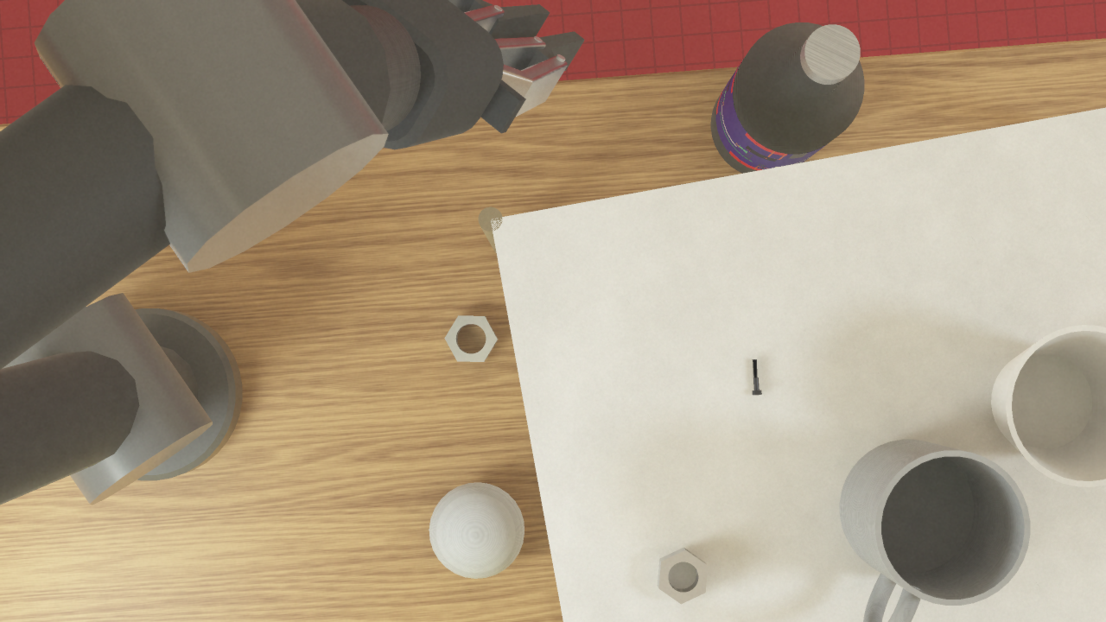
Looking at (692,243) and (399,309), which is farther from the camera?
(399,309)

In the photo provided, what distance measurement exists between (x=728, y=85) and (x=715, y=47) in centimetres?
89.7

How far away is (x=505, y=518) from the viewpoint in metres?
1.176

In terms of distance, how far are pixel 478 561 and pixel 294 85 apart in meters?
0.607

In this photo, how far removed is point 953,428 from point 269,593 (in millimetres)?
517

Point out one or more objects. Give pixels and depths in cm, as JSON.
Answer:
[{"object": "cup", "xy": [1058, 405], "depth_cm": 96.2}, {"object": "ball", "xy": [477, 530], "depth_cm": 116.6}]

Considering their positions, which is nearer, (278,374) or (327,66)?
(327,66)

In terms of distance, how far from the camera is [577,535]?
0.964 m

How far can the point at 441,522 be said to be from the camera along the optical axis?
1178mm

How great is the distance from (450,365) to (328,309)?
95 mm

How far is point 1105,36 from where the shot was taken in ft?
6.595

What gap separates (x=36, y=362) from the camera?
99.8 centimetres

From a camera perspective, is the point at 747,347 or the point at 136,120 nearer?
the point at 136,120

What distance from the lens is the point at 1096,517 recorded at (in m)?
0.964

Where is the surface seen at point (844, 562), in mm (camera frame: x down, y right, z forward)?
(139, 161, 964)

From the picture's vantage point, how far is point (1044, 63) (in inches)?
48.82

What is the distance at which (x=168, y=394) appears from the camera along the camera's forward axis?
3.497 feet

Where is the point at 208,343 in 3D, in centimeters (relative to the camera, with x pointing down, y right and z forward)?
(2.2, -23.7, 120.0)
